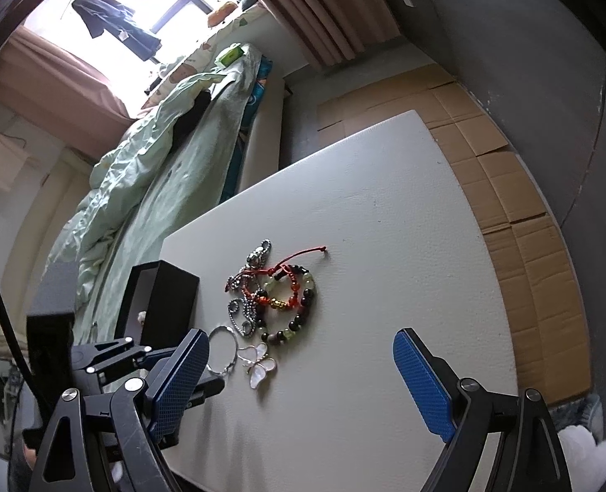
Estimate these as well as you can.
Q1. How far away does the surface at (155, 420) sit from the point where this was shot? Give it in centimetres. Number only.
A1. 5.5

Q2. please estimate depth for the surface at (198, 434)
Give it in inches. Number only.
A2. 7.6

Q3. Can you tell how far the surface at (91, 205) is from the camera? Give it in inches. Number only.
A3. 39.5

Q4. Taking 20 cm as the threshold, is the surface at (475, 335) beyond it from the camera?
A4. Nope.

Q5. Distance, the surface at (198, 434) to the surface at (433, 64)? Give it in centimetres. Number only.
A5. 147.3

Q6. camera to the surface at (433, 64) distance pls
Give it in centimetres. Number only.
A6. 88.0

